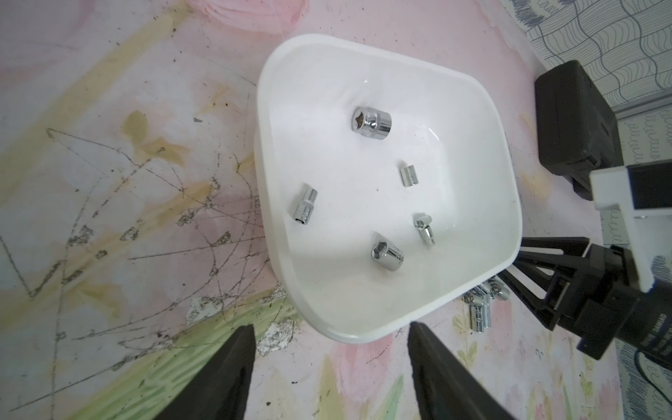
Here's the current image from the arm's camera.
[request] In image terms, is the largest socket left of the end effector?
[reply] no
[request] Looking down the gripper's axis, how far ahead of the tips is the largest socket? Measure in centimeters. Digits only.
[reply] 15.8
